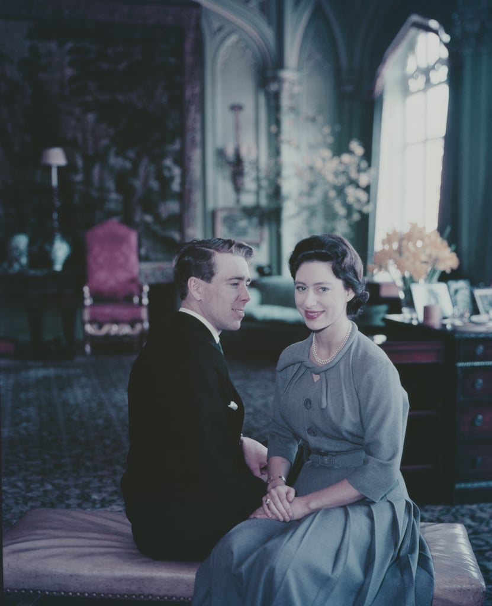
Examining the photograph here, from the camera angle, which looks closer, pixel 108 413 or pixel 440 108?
pixel 108 413

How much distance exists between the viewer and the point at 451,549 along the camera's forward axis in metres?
1.85

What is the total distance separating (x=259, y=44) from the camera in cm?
827

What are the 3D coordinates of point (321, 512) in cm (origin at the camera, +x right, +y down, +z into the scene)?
(19, 53, 163)

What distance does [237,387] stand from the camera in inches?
231

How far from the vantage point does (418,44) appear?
734 centimetres

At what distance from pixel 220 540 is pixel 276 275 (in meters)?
6.95

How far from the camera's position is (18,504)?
10.7 feet

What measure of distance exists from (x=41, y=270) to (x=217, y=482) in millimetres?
6322

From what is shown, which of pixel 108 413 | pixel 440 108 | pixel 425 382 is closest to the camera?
pixel 425 382

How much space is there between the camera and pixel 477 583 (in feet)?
5.57

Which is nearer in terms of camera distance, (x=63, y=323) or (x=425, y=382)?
(x=425, y=382)

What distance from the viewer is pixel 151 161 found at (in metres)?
8.31

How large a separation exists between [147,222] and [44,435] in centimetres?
435

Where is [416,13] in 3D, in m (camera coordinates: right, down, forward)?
(1.80, -3.06, 6.81)

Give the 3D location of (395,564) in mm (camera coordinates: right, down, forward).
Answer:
(384, 671, 1651)

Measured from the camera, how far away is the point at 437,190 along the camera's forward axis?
7000 millimetres

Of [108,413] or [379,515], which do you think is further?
[108,413]

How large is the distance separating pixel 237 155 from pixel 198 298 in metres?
6.65

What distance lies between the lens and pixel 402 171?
7.85 m

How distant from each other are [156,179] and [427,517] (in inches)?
246

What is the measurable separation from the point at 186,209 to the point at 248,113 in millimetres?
1479

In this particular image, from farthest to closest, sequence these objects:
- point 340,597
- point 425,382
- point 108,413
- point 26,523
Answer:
point 108,413, point 425,382, point 26,523, point 340,597
